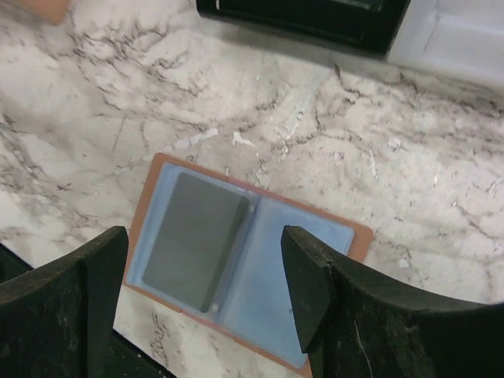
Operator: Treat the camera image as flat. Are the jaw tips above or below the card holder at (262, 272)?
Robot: Above
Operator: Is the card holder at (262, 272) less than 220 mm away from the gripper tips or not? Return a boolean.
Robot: True
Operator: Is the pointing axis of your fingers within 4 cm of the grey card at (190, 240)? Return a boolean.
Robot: False
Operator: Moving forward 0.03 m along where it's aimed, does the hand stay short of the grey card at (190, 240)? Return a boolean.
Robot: True
